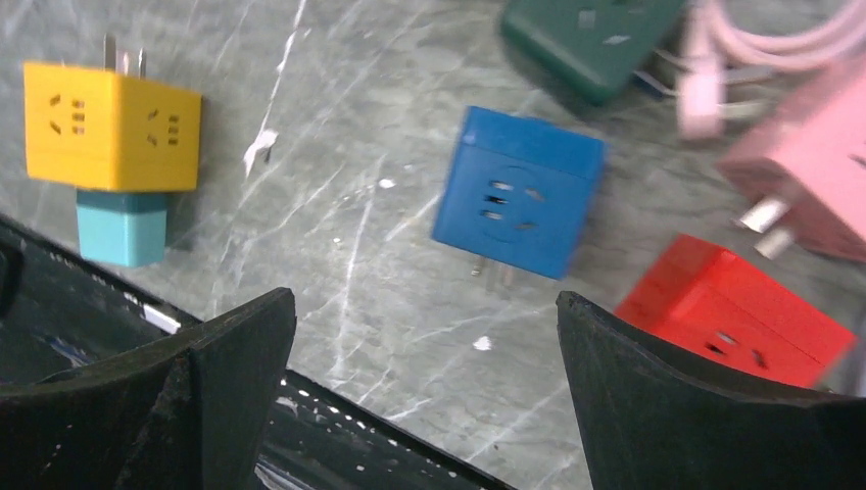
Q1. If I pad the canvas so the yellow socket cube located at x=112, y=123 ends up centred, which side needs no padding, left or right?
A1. Right.

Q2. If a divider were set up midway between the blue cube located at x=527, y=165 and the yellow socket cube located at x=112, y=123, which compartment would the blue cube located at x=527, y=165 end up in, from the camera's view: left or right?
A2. Right.

